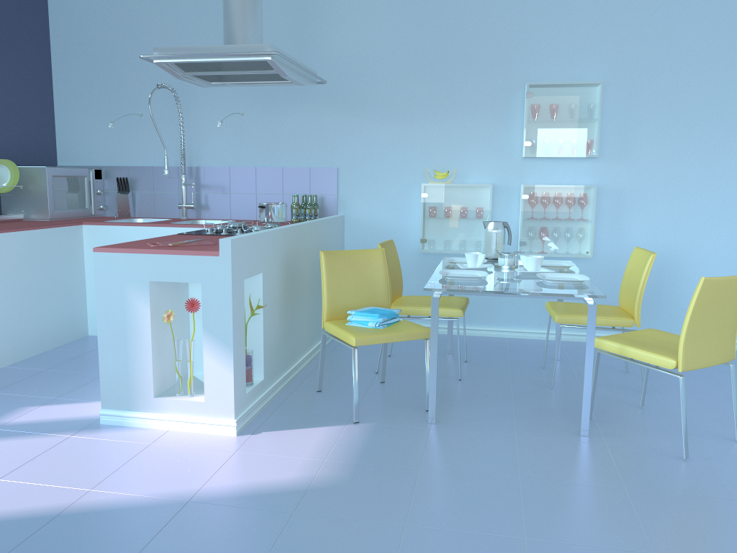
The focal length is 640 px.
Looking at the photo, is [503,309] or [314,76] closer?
[314,76]

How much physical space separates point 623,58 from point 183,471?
3446 mm

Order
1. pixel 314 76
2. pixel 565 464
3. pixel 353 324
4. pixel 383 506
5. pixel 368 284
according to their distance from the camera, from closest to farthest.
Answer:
pixel 383 506
pixel 565 464
pixel 353 324
pixel 368 284
pixel 314 76

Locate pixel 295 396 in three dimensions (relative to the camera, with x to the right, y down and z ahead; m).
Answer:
(-0.35, 0.58, 3.08)

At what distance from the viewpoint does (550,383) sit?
10.9ft

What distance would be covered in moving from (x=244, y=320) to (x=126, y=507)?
34.6 inches

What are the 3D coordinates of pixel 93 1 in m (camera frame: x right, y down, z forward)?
(-1.95, -1.95, 4.53)

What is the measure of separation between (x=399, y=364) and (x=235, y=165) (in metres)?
1.91

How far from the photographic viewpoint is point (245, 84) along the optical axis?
12.3 feet

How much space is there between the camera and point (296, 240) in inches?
131

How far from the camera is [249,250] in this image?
2687 mm

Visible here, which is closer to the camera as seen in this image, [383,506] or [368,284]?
[383,506]

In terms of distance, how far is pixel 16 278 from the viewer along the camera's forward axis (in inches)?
140

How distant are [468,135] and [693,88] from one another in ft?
4.50

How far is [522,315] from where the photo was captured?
4.27m

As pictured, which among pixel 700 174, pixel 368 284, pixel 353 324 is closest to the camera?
pixel 353 324

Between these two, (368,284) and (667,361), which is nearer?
(667,361)

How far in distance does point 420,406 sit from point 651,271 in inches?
79.9

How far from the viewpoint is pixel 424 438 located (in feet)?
8.49

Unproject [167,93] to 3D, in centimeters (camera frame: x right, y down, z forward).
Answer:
(-143, -129, 453)

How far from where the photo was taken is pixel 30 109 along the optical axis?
4.47 m

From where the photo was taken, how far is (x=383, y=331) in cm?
280

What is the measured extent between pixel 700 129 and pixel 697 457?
2299 millimetres
